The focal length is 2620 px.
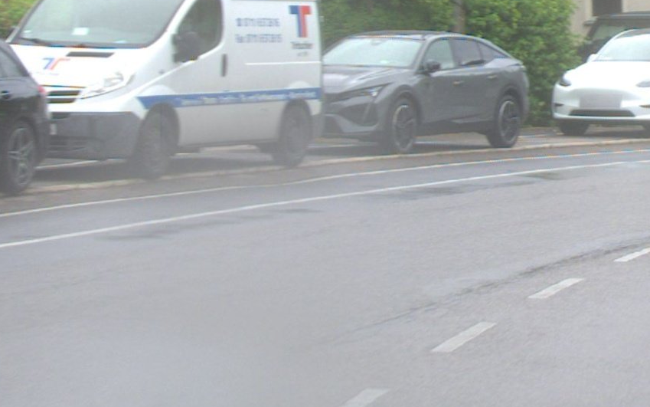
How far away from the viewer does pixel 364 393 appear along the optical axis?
38.6 ft

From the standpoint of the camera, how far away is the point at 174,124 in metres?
25.7

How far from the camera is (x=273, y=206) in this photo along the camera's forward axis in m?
23.4

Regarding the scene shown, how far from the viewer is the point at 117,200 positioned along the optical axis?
2398 centimetres

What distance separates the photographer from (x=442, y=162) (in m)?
31.1

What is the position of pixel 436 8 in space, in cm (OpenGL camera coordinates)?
(164, 289, -3893)

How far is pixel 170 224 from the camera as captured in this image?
21398 mm

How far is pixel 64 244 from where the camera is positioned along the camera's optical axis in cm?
1963

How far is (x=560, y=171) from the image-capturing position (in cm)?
2986

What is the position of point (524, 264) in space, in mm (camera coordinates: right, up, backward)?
(1405, -428, -18418)

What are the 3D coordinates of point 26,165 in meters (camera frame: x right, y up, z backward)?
(-2.60, 0.33, -23.04)

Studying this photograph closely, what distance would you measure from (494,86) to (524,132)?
1170mm

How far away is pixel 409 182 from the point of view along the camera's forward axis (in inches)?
1077
